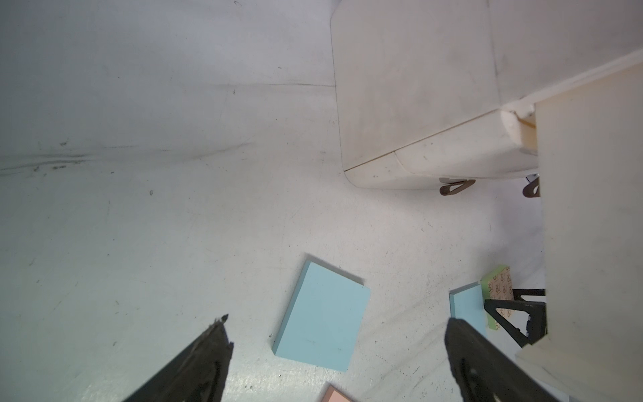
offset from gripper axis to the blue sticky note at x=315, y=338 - 1.5 centimeters to the left and 11.0 centimeters down
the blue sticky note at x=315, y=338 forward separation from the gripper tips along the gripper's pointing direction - 6.9 centimeters
